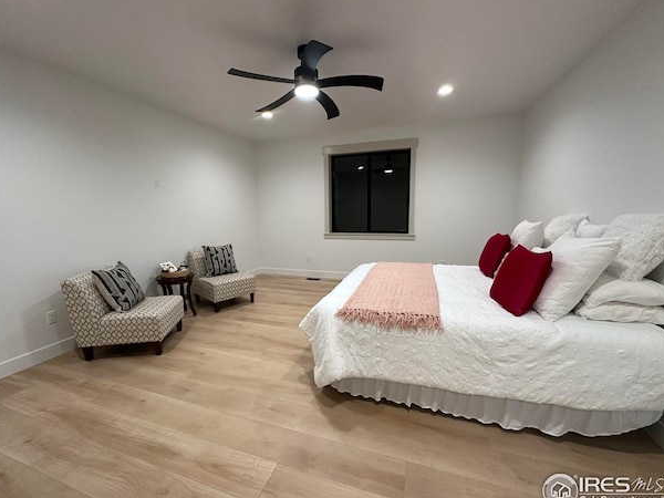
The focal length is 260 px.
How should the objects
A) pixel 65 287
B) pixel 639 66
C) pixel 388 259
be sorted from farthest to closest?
pixel 388 259 > pixel 65 287 > pixel 639 66

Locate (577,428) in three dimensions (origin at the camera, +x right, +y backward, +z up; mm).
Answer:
(1343, -1491, -989)

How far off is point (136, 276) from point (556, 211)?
480cm

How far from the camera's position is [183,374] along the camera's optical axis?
2.08 meters

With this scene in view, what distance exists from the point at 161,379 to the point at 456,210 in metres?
4.39

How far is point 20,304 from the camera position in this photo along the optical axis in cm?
215

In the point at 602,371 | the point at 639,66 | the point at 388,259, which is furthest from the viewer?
the point at 388,259

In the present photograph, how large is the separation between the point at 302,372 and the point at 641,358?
197cm

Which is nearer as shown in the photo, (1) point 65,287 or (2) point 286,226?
(1) point 65,287

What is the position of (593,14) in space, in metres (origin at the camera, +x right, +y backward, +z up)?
(1.82, -1.92, 1.64)

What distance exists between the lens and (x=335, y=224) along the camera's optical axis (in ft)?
16.8

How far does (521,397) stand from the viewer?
1.48m

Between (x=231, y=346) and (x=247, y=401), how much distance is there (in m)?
0.82

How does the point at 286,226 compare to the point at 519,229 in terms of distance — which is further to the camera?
the point at 286,226

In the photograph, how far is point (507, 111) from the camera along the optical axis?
3787mm

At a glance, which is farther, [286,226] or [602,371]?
[286,226]

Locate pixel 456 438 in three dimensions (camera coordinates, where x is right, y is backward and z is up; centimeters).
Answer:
(70, -151, -108)

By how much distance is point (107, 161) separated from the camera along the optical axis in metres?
2.77

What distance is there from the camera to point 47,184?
230 centimetres

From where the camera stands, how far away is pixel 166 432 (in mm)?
1520

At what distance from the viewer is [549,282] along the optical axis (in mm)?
1657

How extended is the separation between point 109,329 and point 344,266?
3538 millimetres

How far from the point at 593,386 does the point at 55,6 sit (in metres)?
3.86
